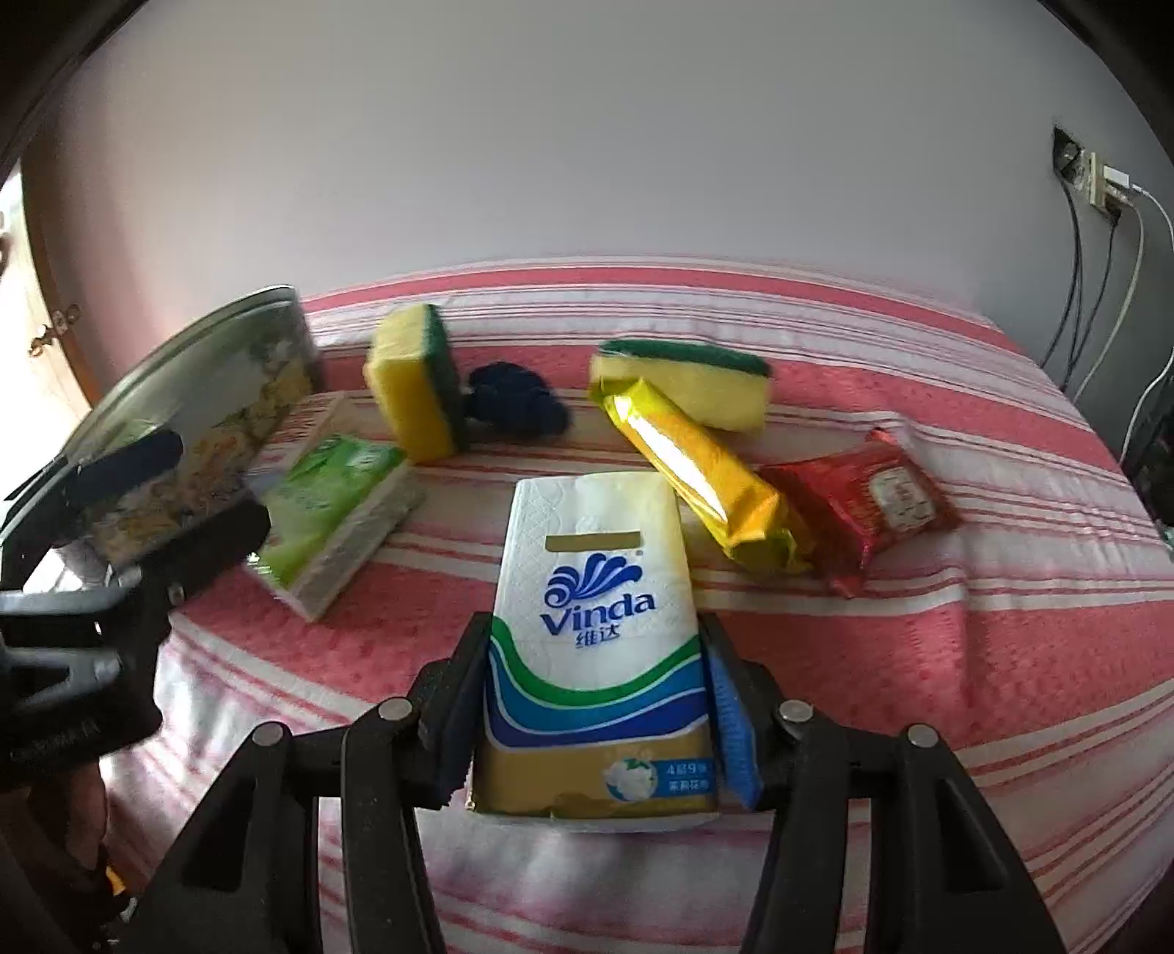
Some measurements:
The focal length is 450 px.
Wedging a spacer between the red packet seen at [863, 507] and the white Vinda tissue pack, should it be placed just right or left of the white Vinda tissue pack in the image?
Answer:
Right
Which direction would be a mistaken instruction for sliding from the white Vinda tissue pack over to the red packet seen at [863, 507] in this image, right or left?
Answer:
Left
